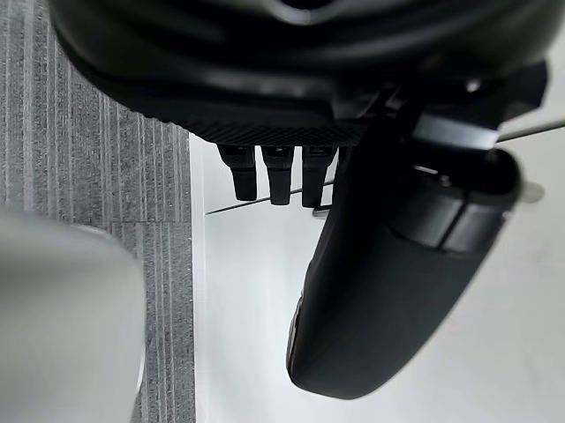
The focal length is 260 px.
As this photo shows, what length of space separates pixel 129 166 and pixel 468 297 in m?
0.634

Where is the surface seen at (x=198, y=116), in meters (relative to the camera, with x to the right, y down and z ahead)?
(-0.021, -0.023, 0.055)

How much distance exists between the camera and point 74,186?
0.504 metres

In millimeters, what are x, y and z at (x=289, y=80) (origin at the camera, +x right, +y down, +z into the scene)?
(-1, -25, 45)

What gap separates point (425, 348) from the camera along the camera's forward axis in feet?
0.541

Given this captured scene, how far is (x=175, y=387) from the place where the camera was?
0.590 metres

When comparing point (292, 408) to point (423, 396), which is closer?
point (423, 396)

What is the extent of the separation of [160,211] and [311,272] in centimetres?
61.2

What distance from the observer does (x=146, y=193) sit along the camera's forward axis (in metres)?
0.575

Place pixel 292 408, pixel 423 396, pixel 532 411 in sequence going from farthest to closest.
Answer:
1. pixel 292 408
2. pixel 423 396
3. pixel 532 411

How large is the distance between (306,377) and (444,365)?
12.3 centimetres

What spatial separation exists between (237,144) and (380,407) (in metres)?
0.210

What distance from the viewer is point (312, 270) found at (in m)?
0.063

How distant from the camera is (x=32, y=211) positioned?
0.467m

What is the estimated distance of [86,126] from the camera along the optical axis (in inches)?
20.40

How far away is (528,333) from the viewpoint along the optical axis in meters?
0.122

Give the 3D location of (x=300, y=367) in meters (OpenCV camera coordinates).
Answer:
(0.001, 0.040, 0.074)

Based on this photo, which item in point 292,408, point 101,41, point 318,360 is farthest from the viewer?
point 292,408

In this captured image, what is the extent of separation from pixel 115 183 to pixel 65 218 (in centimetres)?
10.9

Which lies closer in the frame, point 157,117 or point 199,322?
point 157,117

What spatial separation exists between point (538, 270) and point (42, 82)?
75.2 centimetres

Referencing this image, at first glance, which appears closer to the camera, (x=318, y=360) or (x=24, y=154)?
(x=318, y=360)

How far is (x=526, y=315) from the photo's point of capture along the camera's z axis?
12.3 centimetres
